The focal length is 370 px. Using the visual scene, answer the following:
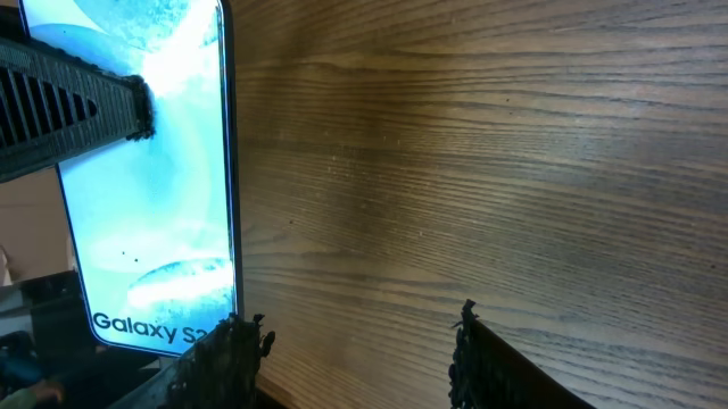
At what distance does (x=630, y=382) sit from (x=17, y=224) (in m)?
0.93

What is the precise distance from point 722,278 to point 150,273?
26.9 centimetres

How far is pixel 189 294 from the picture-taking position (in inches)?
6.28

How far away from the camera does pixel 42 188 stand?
0.71 metres

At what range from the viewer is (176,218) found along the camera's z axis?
14.7 cm

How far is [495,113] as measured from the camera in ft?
0.76

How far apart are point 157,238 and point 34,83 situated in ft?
0.22

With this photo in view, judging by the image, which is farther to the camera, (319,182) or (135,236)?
(319,182)

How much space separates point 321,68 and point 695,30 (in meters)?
0.24

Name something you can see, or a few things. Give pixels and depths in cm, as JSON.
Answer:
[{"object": "phone", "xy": [148, 205], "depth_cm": 14.7}]

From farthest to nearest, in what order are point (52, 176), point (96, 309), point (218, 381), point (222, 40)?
point (52, 176), point (96, 309), point (222, 40), point (218, 381)

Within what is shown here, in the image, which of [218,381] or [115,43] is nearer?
[218,381]

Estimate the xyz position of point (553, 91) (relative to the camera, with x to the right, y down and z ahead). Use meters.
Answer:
(0.111, -0.064, 0.211)

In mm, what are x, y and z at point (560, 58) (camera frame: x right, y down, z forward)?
(112, -81, 206)

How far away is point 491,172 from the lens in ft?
0.78

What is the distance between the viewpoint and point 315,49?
1.016 feet

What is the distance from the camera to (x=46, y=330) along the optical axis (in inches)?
104.58

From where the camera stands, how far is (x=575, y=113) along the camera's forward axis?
0.21 metres
